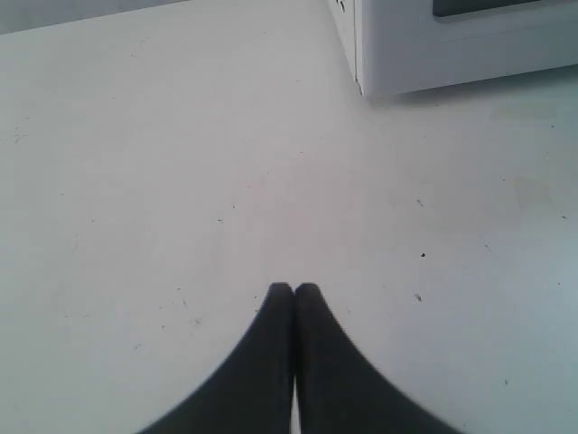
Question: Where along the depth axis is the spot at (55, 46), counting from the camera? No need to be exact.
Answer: ~620 mm

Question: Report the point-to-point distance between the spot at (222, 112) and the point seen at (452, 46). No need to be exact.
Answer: ~228 mm

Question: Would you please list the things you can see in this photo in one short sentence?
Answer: I can see part of a grey boxy object with a dark front, and dark gripper fingers at the bottom edge.

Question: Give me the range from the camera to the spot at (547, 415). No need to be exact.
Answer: ~220 mm

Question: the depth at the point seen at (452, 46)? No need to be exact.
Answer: ~397 mm

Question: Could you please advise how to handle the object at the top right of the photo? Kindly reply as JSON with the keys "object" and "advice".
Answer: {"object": "grey boxy object with a dark front", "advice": "Approach slowly and avoid bumping its edges; it is only partly in view, so get a fuller view before trying to grip or move it."}

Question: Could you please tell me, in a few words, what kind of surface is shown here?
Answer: A pale, worn, flat surface with dark marks.

